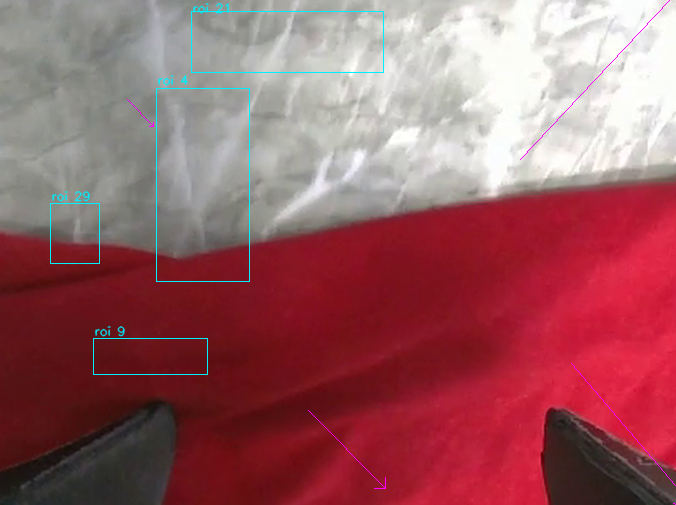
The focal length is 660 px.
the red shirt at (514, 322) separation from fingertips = 0.070 metres
